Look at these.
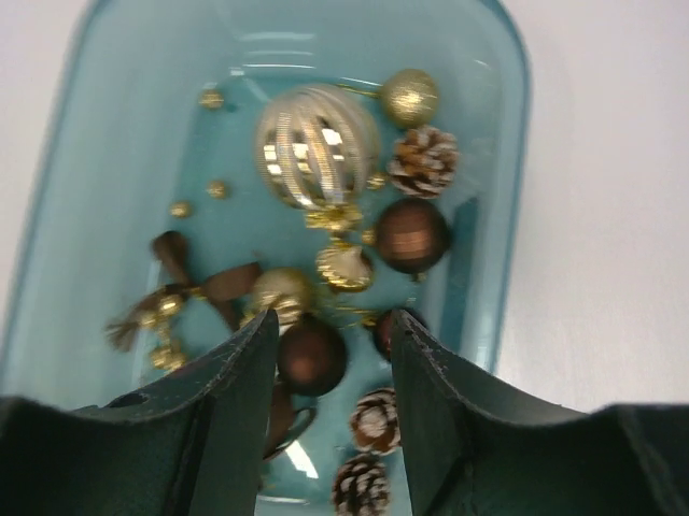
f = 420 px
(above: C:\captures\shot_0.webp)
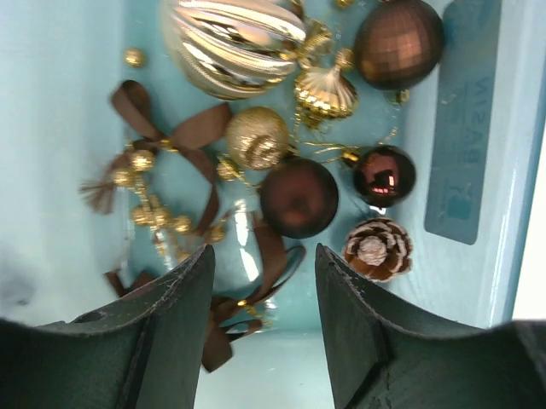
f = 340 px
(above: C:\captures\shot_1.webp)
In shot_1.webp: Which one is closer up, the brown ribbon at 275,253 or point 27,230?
brown ribbon at 275,253
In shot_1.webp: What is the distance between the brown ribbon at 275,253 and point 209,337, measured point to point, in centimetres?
6.4
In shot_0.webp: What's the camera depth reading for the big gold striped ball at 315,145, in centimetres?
24.3
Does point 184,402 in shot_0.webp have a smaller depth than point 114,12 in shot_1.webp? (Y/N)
Y.
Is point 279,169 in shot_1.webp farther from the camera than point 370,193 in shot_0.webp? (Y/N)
N.
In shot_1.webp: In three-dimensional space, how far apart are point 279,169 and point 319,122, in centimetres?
4.9
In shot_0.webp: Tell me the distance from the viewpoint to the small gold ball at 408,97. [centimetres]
27.3
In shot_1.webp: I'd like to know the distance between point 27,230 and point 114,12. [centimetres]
17.2
